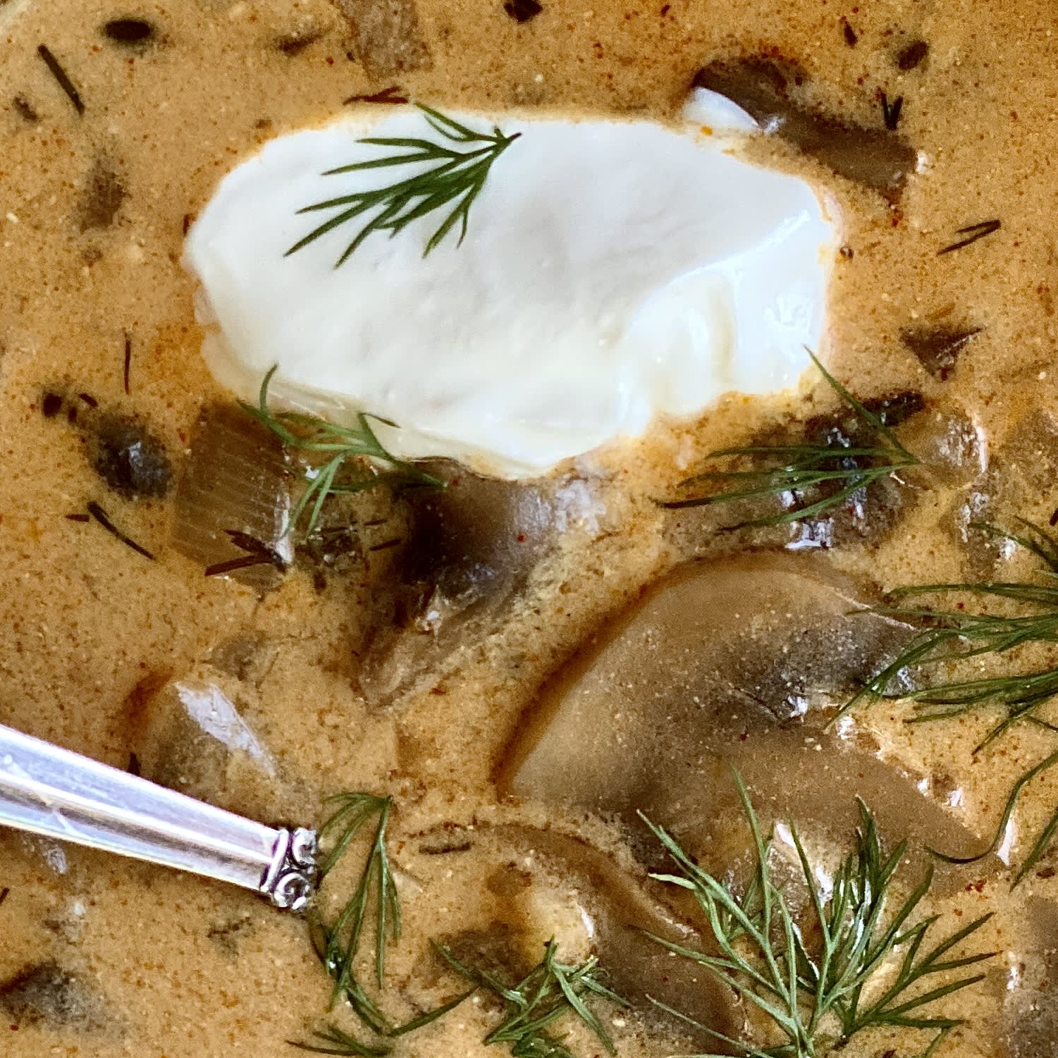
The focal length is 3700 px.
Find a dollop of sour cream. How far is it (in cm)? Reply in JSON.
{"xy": [519, 291], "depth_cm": 30.2}
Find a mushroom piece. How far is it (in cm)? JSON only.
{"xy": [729, 720], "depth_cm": 30.4}
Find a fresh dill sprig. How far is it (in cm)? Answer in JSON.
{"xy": [1033, 686], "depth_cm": 30.3}
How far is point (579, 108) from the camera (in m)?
0.304
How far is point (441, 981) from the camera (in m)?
0.305
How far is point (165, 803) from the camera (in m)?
0.296
